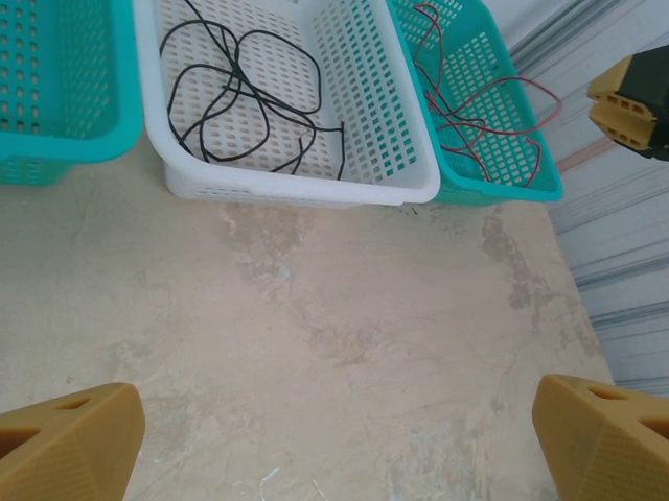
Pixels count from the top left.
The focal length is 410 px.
From the bare table at 345,313, how far is pixel 72,348, in inches? Round it. Tell me briefly.
Straight-line distance, the bare table at 345,313 to pixel 72,348: 9 inches.
Pixel 217,306 or the bare table at 345,313, which one's closer? Answer in a sentence.
When the bare table at 345,313 and pixel 217,306 are compared by distance to the camera, the closer is pixel 217,306.
Tell me how far it is between pixel 217,306 and pixel 423,162. Give it in inches. Round it. Answer in a sentence.
Measured point to point, pixel 217,306 and pixel 423,162 are 9 inches apart.
What's the range from the camera to pixel 423,162, in inches? Round it. Answer in a sentence.
The camera sees pixel 423,162 at a depth of 15 inches.
Which is nearest the camera out of pixel 546,410 and pixel 72,348? Answer in a sentence.
Between pixel 546,410 and pixel 72,348, the one closer to the camera is pixel 546,410.
Tell me how far into the scene pixel 328,53 sits, measured from the camera. Give it in inches. Round it. Answer in a sentence.
The depth of pixel 328,53 is 19 inches.
So which is further, pixel 337,360 or pixel 354,24? Answer in a sentence.
Of the pair pixel 337,360 and pixel 354,24, the one farther out is pixel 354,24.
Please determine how far apart pixel 337,360 and pixel 546,410 are. Give it in inches. Round it. Answer in a sentence.
From pixel 337,360 to pixel 546,410 it is 12 inches.
